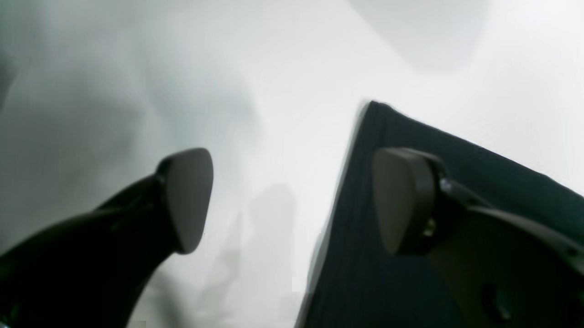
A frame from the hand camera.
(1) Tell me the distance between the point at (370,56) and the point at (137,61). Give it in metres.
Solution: Approximately 0.211 m.
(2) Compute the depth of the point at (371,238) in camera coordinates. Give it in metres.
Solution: Maybe 0.197 m.
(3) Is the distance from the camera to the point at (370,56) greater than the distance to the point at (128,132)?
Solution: Yes
